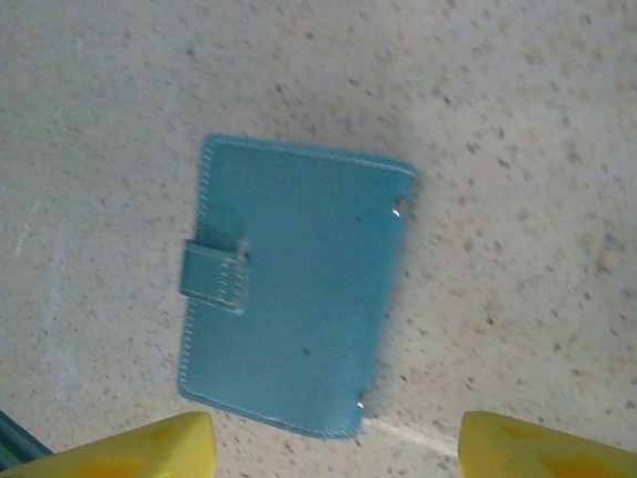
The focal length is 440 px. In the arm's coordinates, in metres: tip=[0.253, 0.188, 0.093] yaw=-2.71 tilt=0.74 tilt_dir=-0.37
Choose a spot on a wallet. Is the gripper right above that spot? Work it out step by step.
Wallet: at (291, 256)
Spot straight below the gripper: (450, 372)
Offset right in the image ≈ -0.044 m
Offset up in the image ≈ 0.042 m
Image right, in the arm's axes = (cos(yaw), sin(yaw)) = (cos(-2.71), sin(-2.71)) = (-0.908, -0.418)
Image up, in the arm's axes = (-sin(yaw), cos(yaw)) = (0.418, -0.908)
Move = offset right · image right + offset up · image up = -0.044 · (-0.908, -0.418) + 0.042 · (0.418, -0.908) = (0.058, -0.020) m
New position = tip + move = (0.253, 0.188) + (0.058, -0.020) = (0.311, 0.168) m
Length of the move = √(0.058² + (-0.020)²) = 0.061 m
Lined up (within 0.02 m)? 0.061 ≥ 0.02, so no
